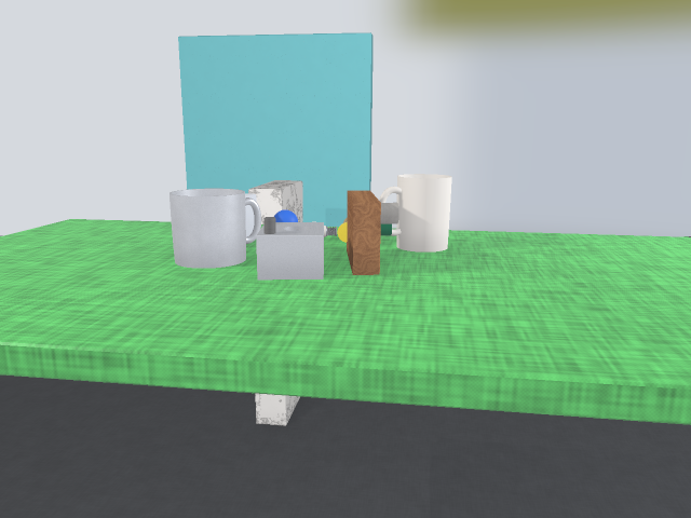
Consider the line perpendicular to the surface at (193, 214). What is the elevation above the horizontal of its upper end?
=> 0 deg
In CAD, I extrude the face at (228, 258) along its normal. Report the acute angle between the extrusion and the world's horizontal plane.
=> 2 deg
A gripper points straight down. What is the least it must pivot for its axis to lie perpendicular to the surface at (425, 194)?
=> 89 deg
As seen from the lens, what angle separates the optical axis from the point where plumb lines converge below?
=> 77 deg
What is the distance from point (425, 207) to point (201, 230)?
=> 31.2 cm
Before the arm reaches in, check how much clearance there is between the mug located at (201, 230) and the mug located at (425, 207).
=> 16.6 cm
